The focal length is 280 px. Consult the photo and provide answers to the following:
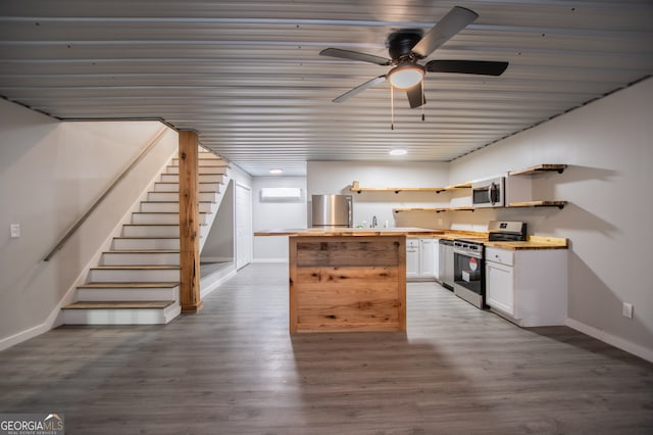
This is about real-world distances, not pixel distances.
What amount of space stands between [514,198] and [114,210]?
226 inches

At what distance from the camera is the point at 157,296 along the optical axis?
3531 millimetres

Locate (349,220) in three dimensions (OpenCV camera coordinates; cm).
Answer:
(48, 5, 574)

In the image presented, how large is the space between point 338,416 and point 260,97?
9.19 ft

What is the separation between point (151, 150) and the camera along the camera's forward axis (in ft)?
16.8

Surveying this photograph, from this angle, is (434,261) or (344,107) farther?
(434,261)

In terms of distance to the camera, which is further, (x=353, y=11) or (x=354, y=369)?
(x=354, y=369)

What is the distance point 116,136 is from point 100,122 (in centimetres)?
71

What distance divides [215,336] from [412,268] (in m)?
3.62

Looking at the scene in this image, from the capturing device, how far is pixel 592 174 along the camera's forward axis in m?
2.92

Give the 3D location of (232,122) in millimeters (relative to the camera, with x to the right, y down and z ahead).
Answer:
(-1188, -1201, 3479)

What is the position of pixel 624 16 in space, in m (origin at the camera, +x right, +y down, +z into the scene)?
(1.88, -1.26, 1.74)

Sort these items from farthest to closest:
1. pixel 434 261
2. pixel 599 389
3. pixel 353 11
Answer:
pixel 434 261
pixel 599 389
pixel 353 11

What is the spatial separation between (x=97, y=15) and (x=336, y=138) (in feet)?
9.71

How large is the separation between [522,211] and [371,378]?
323 centimetres

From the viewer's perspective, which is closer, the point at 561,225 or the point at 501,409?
the point at 501,409

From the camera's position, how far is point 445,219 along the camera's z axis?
6020 mm

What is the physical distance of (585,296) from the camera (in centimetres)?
301

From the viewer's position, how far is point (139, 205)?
15.6 ft

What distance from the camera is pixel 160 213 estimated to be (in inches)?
182

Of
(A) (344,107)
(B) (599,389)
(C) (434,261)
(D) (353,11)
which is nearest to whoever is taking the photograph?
(D) (353,11)

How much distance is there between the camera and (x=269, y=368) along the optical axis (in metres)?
2.33

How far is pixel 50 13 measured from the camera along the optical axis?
1681 mm
